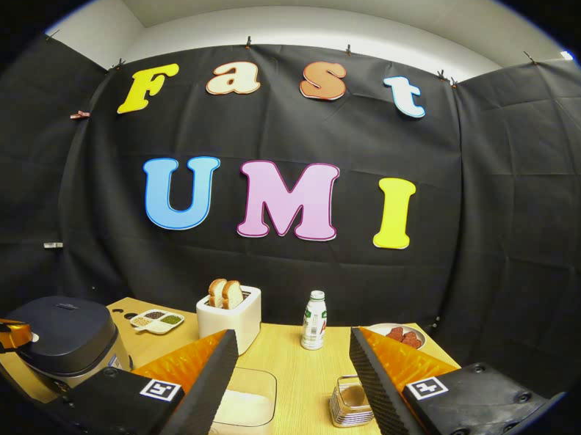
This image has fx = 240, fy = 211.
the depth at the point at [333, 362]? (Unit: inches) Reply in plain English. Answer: The point at [333, 362] sits 19.5 inches from the camera.
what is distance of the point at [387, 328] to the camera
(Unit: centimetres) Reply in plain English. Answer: The distance from the camera to the point at [387, 328] is 64.5 centimetres.
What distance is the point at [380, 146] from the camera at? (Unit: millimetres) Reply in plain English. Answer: The distance between the lens and the point at [380, 146] is 895 millimetres.
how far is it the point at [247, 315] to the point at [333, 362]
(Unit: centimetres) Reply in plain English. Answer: From the point at [247, 315] to the point at [333, 362] it is 27.1 centimetres.
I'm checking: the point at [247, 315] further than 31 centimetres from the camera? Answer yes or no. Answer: yes
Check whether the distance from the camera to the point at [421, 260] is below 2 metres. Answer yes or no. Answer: yes
